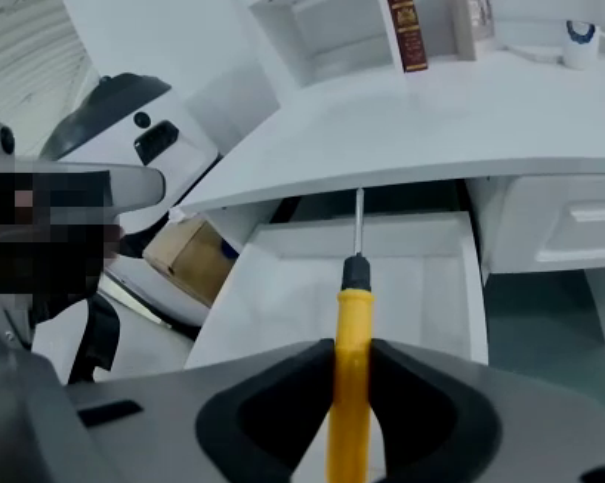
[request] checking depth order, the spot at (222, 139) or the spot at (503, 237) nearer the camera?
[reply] spot at (503, 237)
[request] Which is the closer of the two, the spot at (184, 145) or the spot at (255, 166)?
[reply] spot at (255, 166)
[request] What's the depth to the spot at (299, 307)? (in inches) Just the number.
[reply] 14.1
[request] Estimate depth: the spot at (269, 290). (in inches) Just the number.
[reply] 16.0
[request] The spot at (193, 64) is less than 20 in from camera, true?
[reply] no
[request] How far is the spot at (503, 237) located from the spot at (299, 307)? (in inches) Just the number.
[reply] 11.9
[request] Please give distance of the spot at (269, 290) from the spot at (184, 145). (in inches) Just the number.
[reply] 24.3
